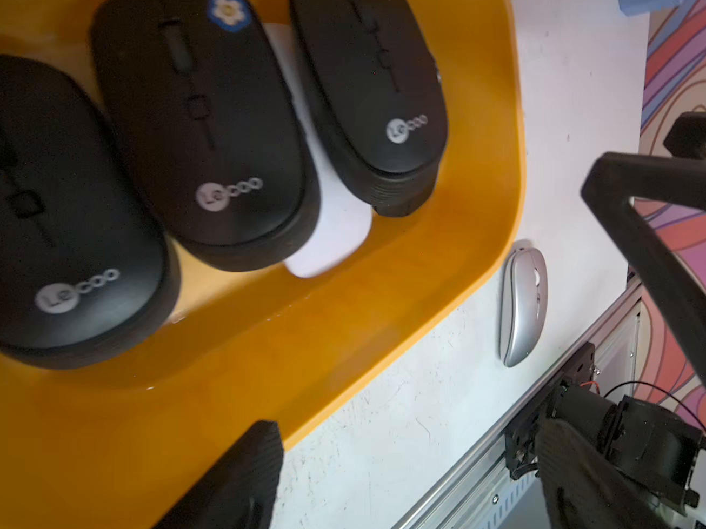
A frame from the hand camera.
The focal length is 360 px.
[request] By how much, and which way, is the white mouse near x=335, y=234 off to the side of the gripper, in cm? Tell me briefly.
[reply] About 3.6 cm left.
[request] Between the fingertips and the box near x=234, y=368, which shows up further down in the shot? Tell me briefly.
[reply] The fingertips are further down in the shot.
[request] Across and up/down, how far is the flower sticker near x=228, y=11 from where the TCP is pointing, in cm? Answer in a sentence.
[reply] You'd go 6.1 cm left and 9.7 cm up.
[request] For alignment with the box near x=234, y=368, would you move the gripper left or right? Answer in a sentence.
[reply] I'd say left.
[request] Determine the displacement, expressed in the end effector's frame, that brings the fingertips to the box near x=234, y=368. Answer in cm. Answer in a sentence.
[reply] Move 8.0 cm left, 3.9 cm down and 6.3 cm forward.
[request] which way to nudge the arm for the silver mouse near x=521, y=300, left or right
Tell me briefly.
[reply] Hmm, right.
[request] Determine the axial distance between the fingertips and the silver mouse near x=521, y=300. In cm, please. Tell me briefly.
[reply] Roughly 20.2 cm.
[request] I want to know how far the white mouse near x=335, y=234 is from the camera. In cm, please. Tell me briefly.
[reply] Around 18.4 cm.
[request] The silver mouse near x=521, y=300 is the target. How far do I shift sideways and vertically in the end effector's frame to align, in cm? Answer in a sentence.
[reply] Move 10.2 cm right and 10.4 cm down.
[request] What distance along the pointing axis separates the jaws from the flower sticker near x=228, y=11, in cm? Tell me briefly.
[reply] 8.1 cm from the fingertips.
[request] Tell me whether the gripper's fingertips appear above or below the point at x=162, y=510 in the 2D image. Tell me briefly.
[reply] The gripper's fingertips appear above the point at x=162, y=510 in the 2D image.
